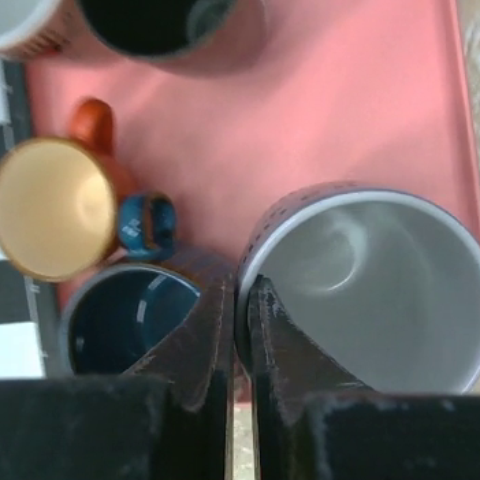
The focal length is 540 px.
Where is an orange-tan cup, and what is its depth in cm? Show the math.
Pixel: (56, 189)
Endpoints: (30, 141), (108, 255)
Apparent span = sqrt((108 - 30)^2 + (255 - 141)^2) = 138 px
Physical span: about 6.2 cm
Distance = focal length * physical span / apparent span = 540 * 6.2 / 138 = 24.3 cm
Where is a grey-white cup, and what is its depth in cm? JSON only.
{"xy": [372, 270], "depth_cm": 18.0}
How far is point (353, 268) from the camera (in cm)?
18.6
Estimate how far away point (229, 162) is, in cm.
27.4
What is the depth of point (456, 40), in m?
0.237
